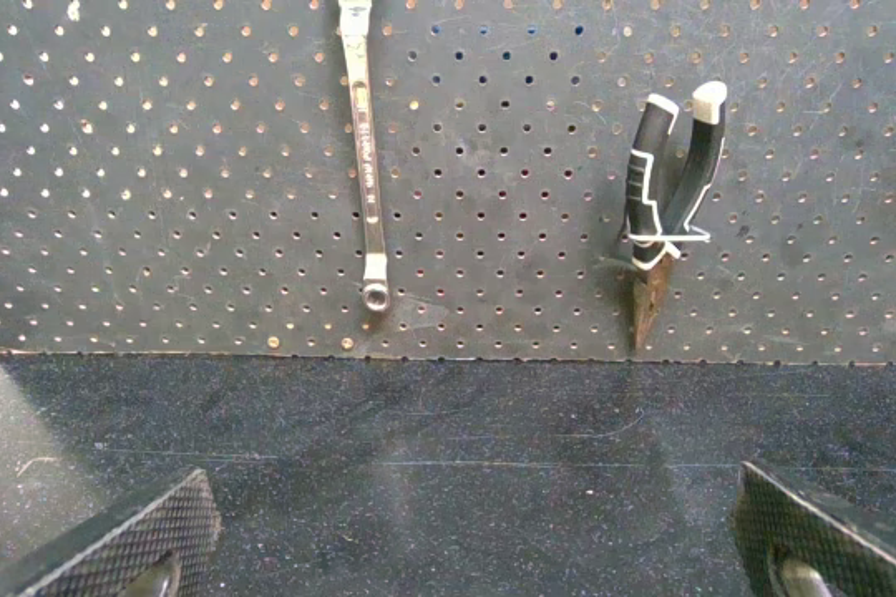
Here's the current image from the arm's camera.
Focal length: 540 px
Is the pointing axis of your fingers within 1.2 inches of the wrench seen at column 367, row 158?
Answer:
No.
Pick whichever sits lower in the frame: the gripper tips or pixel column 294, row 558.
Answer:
Pixel column 294, row 558.
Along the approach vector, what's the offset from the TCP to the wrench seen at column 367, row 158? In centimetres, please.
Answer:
23.9 centimetres.
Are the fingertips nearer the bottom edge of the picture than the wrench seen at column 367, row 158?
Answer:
Yes.
